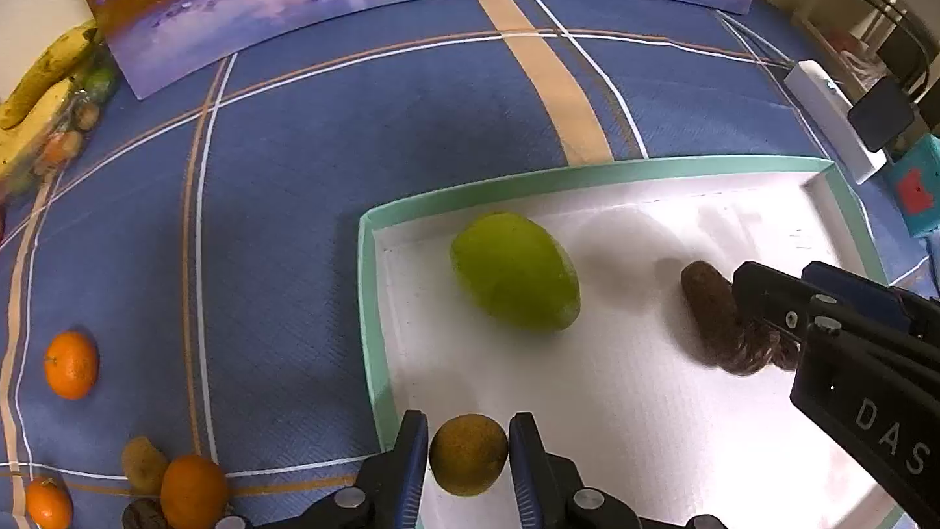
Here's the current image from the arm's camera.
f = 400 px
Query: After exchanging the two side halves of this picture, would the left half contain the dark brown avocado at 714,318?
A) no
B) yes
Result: B) yes
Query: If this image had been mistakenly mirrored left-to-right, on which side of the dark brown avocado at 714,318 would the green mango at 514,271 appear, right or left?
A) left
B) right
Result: B) right
